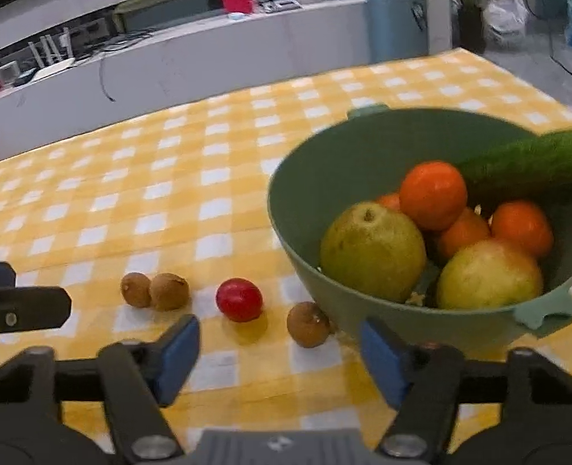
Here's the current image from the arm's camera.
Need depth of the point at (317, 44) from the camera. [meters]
1.69
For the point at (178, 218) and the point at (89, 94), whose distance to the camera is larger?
point at (89, 94)
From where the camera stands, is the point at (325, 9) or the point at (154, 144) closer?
point at (154, 144)
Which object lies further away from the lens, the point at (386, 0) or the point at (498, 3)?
point at (498, 3)
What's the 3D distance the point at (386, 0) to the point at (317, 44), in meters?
0.38
